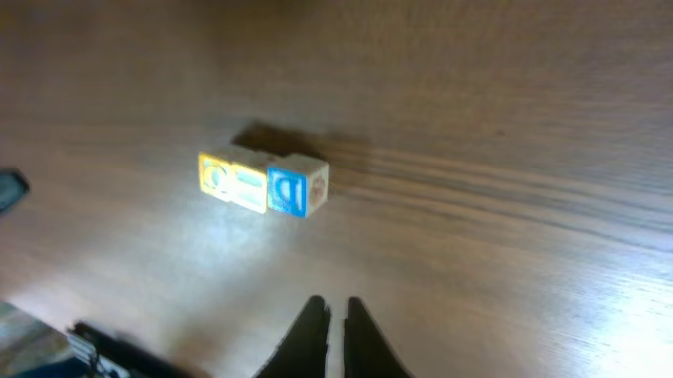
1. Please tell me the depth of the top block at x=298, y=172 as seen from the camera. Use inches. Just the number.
8.4
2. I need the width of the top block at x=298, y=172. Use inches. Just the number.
1.6
